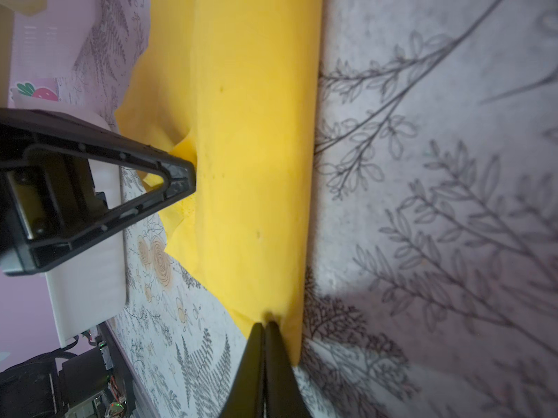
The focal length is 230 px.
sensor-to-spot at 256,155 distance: 8.1cm
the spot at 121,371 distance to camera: 33.1cm
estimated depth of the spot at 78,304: 22.7cm
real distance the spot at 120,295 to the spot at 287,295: 26.7cm
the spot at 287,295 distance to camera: 8.4cm
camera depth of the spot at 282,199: 7.7cm
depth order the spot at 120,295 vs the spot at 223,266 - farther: The spot at 120,295
